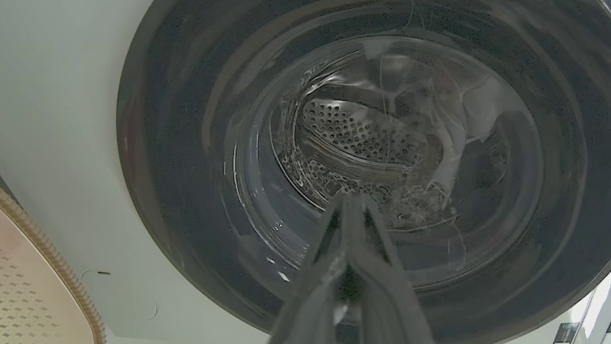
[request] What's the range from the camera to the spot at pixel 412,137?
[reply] 39.0 cm or so.
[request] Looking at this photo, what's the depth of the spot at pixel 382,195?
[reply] It's 43.5 cm away.
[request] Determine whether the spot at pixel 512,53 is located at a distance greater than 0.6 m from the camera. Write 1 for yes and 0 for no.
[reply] 0
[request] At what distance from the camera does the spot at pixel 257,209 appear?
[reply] Roughly 43.5 cm.
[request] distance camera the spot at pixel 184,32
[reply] Somewhere near 31.5 cm.
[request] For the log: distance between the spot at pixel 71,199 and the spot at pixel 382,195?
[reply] That's roughly 36.2 cm.
